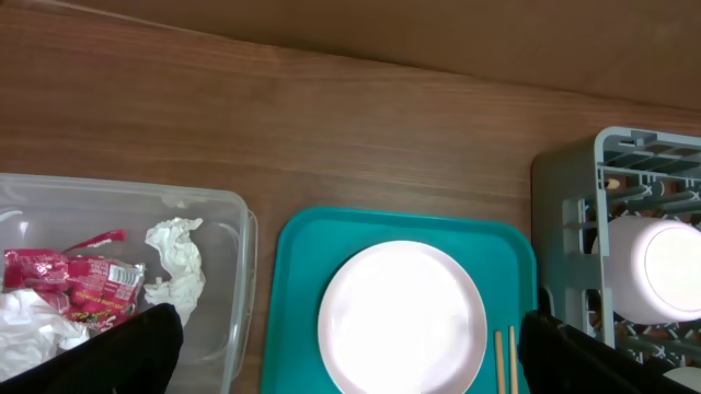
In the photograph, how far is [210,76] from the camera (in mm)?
451

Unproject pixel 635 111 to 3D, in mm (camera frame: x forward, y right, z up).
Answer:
(494, 399, 122)

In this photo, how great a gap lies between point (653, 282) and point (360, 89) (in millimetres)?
378

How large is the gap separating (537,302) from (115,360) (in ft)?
1.463

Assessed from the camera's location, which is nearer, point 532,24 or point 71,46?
point 532,24

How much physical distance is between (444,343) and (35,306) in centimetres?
42.2

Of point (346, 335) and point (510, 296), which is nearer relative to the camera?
point (346, 335)

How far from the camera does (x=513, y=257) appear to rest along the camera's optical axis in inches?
16.99

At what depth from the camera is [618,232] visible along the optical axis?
37.4cm

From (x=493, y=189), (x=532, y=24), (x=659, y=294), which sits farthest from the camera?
(x=493, y=189)

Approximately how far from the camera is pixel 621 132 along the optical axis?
0.366 metres

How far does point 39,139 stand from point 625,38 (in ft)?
2.212

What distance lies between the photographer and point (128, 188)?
313mm

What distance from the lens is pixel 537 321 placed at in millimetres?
88

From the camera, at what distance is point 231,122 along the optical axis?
0.440 m

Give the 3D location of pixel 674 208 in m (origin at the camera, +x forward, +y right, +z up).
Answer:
(0.421, 0.386, -0.013)

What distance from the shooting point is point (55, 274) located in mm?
359
